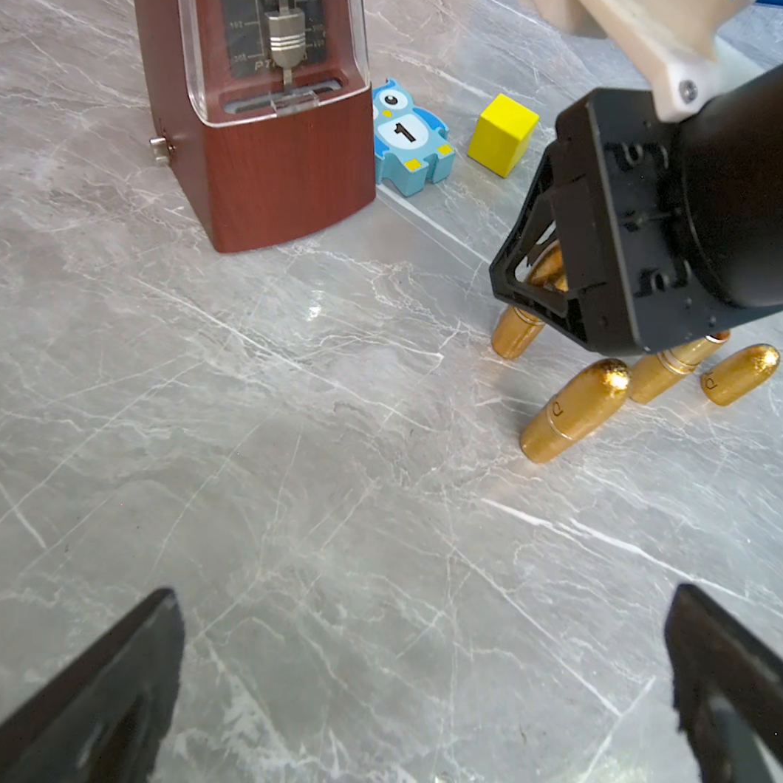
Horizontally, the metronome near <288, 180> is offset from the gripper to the left.
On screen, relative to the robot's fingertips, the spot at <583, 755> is lower.
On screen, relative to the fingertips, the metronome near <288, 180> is higher.
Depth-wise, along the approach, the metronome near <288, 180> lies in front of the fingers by 6.8 in.
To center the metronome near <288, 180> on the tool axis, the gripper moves 2.6 in to the left and 1.6 in up.
